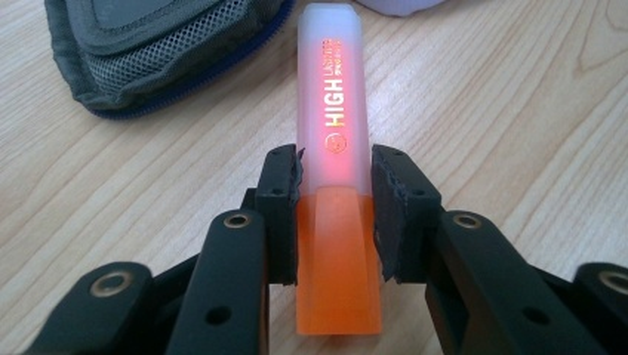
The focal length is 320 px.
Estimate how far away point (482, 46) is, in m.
0.13
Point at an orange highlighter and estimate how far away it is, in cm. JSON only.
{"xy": [338, 308], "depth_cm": 8.0}
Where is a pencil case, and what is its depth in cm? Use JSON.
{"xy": [142, 49], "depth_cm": 11.7}
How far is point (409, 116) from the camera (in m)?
0.12
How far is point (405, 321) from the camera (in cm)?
9.9
